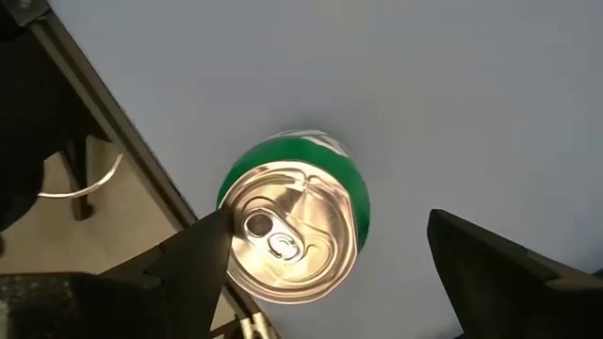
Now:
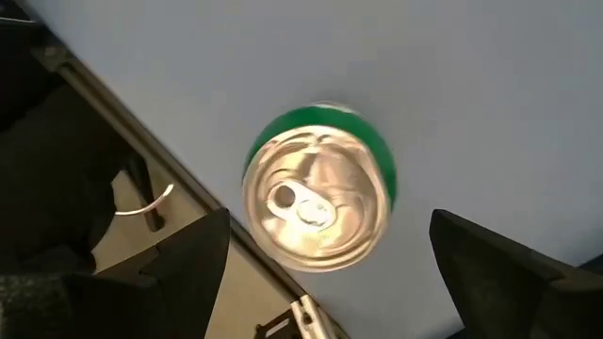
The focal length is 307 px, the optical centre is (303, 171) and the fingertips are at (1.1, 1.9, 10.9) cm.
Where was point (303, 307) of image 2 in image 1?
[254, 325]
